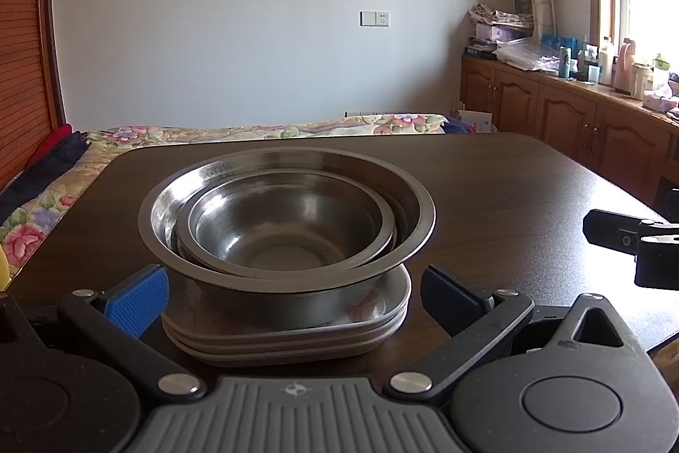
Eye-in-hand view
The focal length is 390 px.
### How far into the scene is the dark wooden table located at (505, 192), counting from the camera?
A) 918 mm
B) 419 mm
B

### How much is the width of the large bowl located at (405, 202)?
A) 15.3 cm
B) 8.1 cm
A

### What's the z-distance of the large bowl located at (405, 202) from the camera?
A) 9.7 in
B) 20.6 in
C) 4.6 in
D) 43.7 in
A

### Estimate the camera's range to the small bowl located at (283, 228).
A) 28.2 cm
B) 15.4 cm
A

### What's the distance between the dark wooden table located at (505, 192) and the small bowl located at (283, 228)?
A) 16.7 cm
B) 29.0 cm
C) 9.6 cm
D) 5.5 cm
B

